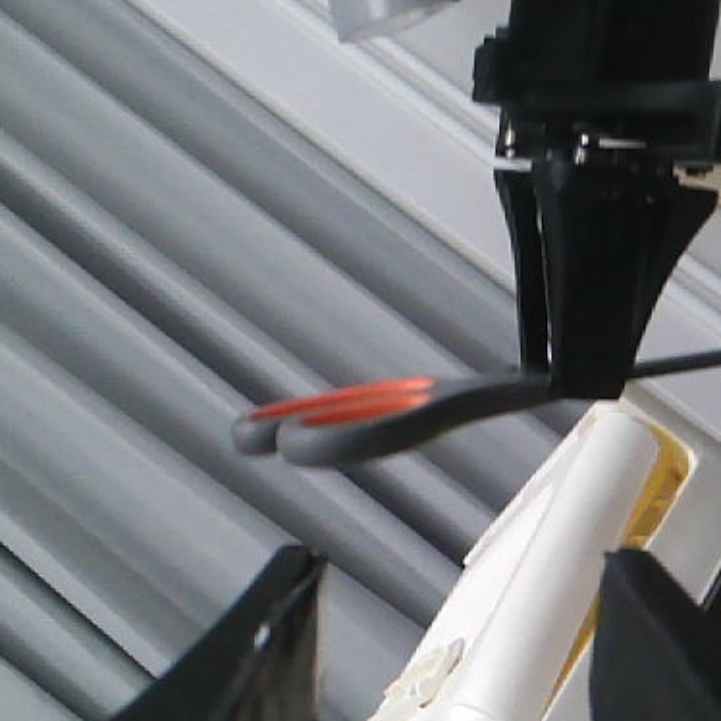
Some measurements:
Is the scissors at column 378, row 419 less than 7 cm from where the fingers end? Nope.
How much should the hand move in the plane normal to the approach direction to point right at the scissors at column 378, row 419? Left by 1.9 cm; down by 3.5 cm.
